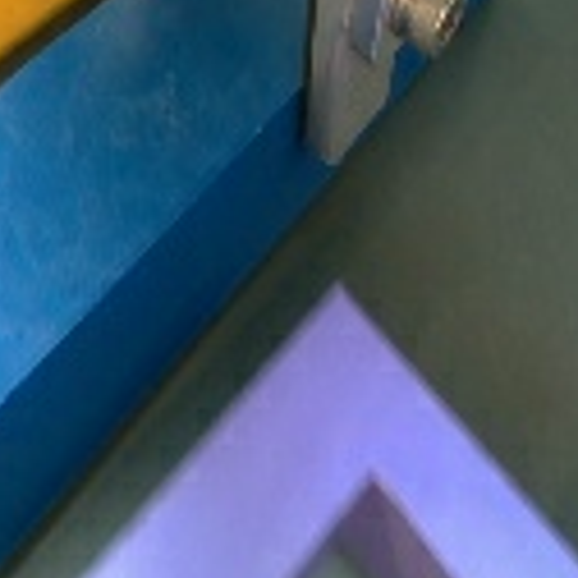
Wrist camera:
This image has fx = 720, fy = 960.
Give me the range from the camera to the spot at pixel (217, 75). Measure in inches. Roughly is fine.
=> 6in
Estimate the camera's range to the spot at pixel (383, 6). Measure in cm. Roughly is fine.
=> 13cm
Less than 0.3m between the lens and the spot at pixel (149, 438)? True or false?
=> true
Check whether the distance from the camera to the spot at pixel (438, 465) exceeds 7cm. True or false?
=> true
